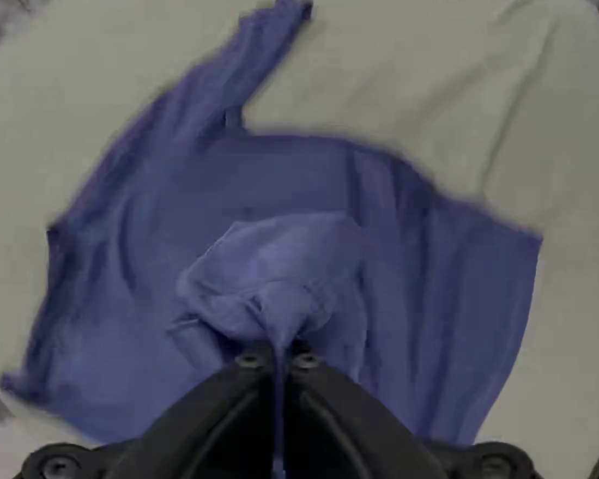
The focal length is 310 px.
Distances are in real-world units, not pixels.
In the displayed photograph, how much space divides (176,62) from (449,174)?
382 mm

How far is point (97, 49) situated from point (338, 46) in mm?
432

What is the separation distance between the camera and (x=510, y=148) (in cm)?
29.5

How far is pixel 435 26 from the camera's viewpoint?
0.381 meters

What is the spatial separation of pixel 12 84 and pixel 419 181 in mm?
789

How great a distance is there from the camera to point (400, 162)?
298 millimetres

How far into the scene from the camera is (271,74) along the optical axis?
0.344 m

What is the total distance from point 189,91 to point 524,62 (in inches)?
19.88

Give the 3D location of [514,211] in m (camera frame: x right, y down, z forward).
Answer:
(0.228, -0.024, 0.278)

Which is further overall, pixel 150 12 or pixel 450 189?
pixel 150 12

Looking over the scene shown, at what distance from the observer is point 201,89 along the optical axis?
33.4 centimetres

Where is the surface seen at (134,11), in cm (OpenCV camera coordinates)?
(-33.2, -46.3, 45.3)

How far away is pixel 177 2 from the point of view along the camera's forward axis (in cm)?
44.7

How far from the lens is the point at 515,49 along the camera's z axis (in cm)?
36.4

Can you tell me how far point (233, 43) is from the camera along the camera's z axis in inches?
14.24

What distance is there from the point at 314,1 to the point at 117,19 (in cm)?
40.6

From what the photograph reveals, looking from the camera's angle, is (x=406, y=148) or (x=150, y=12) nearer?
(x=406, y=148)

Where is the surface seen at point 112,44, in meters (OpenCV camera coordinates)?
(-0.332, -0.342, 0.408)

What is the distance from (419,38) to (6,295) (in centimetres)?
65.6

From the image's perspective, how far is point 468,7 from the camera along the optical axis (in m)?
0.411
